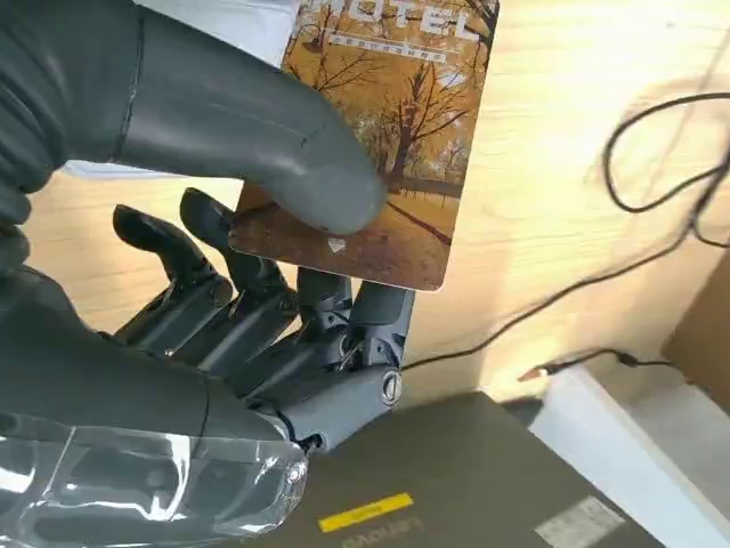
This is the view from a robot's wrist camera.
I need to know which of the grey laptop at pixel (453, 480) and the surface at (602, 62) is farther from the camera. the grey laptop at pixel (453, 480)
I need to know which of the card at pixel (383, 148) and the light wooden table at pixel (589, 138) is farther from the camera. the light wooden table
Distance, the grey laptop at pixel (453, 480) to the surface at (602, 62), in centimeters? 33.2 centimeters
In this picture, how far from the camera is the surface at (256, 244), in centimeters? 12.9 centimeters
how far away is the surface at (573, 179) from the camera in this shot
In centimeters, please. 38.4 centimeters
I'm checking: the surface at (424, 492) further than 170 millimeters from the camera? yes
